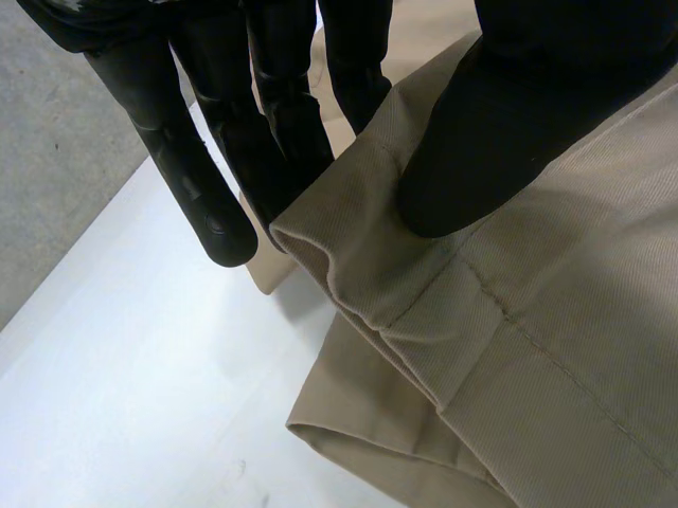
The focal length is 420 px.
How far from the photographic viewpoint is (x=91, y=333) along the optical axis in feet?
1.341

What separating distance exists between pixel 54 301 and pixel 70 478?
31.9 centimetres

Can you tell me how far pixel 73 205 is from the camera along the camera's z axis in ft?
2.042

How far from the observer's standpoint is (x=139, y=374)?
0.316m

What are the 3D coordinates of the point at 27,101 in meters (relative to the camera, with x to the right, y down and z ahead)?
(-0.419, -0.210, 0.552)

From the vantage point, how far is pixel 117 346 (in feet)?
1.190

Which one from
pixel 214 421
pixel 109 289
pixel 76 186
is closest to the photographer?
pixel 214 421

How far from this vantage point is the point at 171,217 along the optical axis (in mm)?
469

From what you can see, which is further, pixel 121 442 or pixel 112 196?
pixel 112 196

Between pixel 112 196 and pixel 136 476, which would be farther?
pixel 112 196

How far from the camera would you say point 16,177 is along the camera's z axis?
0.572m

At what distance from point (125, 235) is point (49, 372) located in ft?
0.586

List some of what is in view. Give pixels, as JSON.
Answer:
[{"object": "stitched hem", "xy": [424, 307]}]

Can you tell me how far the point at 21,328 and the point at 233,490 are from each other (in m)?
0.519

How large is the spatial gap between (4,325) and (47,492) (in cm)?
42.5

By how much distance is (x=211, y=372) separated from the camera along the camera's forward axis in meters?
0.268

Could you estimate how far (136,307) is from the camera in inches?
15.15

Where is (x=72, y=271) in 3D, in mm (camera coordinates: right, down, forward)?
(-366, 19, 564)
